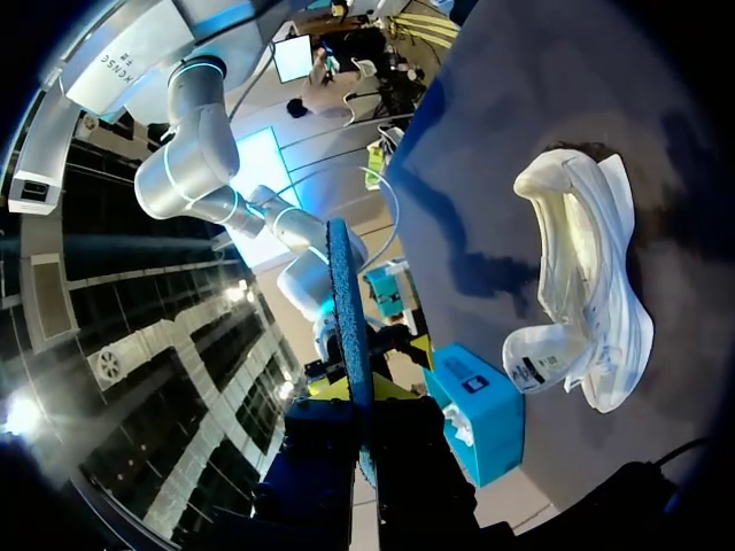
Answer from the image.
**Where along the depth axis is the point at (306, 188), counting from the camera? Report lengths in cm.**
Estimated at 202.7 cm.

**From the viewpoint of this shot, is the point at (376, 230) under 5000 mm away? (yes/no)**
Yes

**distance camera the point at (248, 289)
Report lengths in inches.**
It's about 238.1 in away.

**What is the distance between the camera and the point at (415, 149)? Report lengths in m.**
I'd say 0.540 m.

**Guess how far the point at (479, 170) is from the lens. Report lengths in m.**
0.346 m, roughly.

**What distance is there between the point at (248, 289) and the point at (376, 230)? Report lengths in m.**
Roughly 5.023 m.

